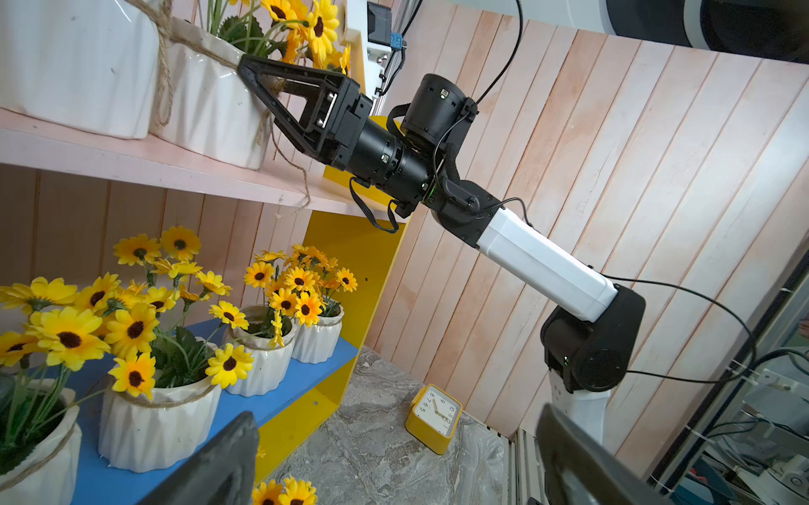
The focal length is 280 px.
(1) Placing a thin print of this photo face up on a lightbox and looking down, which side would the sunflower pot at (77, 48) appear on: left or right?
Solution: Left
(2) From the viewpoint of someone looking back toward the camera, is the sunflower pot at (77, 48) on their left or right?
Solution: Right
